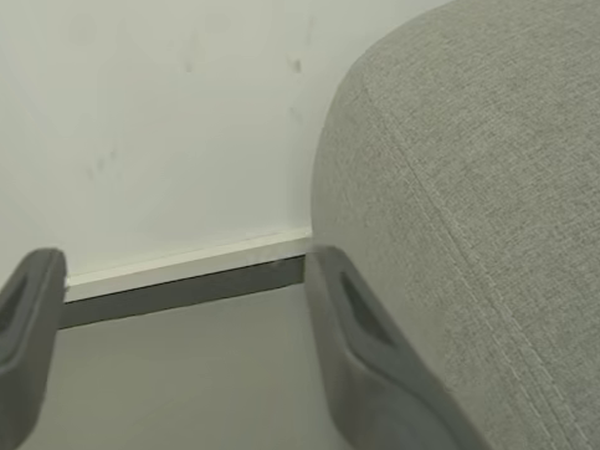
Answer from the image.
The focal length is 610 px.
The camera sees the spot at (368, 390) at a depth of 8.3 centimeters.
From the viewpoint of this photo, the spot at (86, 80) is 51.1 centimeters away.
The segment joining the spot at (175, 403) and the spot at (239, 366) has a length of 7.4 centimeters.
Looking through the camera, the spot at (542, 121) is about 25.0 centimeters away.
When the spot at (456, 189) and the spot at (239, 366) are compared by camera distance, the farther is the spot at (239, 366).
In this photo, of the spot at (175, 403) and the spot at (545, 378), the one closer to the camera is the spot at (545, 378).
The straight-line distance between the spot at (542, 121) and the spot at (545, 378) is 10.8 centimeters.
